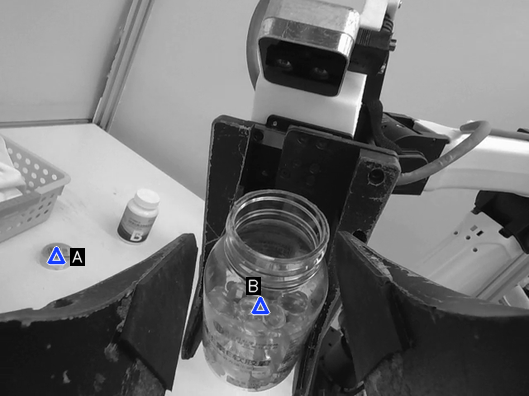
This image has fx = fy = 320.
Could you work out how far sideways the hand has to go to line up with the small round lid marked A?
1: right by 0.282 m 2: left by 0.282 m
2

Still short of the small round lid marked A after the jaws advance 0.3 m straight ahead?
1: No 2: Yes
1

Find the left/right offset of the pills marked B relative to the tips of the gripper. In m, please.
left by 0.001 m

